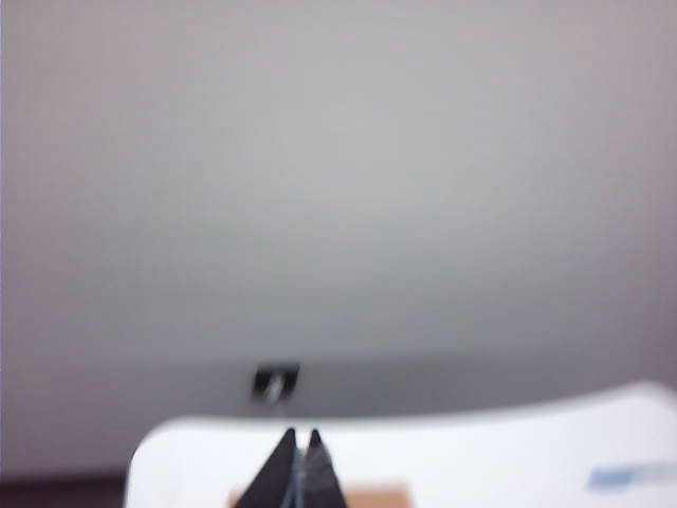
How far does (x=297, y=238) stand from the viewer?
31.95 inches

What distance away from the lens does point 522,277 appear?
0.969 m

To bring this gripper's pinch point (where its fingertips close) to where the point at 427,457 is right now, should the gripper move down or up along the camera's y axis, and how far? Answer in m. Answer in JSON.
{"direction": "down", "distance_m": 0.191}

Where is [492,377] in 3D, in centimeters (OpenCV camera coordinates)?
(33.7, 28.4, 112.1)

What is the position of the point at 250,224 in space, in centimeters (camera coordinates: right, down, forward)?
(-15.8, -4.9, 77.9)

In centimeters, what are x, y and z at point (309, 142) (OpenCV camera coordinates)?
(-5.8, -17.1, 72.6)

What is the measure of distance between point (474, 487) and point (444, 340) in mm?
508

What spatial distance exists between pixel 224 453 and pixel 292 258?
0.386m

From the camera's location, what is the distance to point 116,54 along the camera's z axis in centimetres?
61.3

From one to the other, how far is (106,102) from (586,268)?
912 mm

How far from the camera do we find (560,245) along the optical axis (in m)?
0.940

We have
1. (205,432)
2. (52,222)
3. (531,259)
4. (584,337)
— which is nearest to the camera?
(205,432)

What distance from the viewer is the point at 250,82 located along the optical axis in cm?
66.5

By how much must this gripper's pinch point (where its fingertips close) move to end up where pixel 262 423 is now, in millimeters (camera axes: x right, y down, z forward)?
(-176, 331, 959)

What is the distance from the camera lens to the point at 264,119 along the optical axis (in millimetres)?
694

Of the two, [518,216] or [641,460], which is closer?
[641,460]

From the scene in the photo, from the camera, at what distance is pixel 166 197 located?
725mm

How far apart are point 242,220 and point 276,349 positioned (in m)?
0.299

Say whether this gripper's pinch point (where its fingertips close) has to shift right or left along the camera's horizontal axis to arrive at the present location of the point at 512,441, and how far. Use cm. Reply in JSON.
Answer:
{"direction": "right", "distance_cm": 20.9}

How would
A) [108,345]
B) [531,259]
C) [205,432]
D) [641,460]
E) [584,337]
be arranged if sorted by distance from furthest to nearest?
[584,337] > [531,259] > [108,345] > [641,460] > [205,432]

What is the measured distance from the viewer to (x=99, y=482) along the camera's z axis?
1072 mm

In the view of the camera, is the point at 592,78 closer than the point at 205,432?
No

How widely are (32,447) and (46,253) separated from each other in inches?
19.30

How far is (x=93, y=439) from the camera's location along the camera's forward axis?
0.990m

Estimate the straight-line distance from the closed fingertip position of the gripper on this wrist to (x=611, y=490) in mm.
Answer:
598

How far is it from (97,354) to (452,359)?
70.7 centimetres
